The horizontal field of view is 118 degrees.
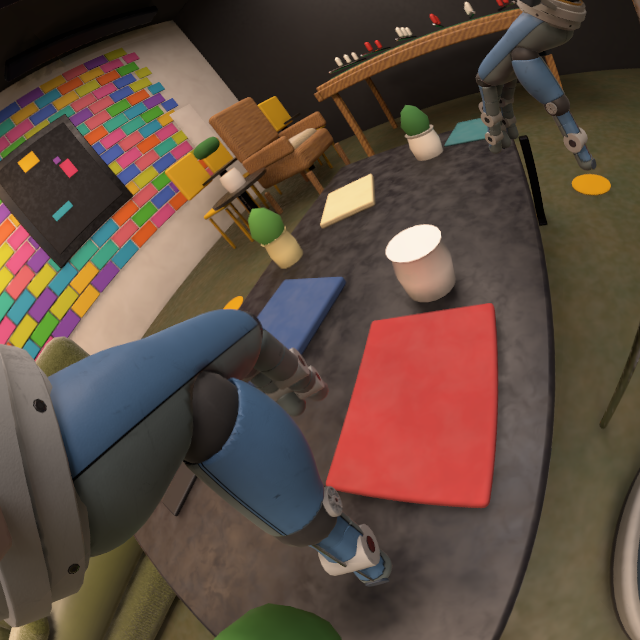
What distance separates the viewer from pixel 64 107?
7.223 feet

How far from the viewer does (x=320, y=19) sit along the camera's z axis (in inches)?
110.05

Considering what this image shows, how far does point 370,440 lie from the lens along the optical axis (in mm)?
395

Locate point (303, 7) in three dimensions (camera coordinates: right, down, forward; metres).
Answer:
(-0.224, -4.250, 2.684)

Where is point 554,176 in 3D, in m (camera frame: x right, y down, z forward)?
(1.260, -0.771, 1.207)

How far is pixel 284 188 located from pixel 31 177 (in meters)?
3.24

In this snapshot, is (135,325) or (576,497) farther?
(135,325)

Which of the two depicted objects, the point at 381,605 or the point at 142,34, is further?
the point at 142,34

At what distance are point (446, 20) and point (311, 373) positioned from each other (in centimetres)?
447.7

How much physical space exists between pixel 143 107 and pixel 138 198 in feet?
4.63

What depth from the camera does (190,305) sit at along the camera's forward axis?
2.83 metres

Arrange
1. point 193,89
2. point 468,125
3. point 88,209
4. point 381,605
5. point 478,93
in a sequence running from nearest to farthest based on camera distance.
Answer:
point 381,605 → point 468,125 → point 88,209 → point 478,93 → point 193,89

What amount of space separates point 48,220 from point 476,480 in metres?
3.82

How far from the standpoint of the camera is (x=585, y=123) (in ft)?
4.34

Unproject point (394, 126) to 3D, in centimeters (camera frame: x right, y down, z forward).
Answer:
(93.5, -242.9, 330.0)

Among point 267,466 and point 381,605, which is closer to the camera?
point 267,466

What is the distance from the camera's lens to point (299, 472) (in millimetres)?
119

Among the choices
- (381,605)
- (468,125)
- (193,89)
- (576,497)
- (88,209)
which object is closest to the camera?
(381,605)

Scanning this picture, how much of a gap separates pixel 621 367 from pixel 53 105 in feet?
16.74

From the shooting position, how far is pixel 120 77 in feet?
8.83

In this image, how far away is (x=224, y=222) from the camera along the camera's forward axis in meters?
4.15

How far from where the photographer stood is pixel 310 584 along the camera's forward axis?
306mm

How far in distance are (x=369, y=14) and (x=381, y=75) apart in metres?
0.93
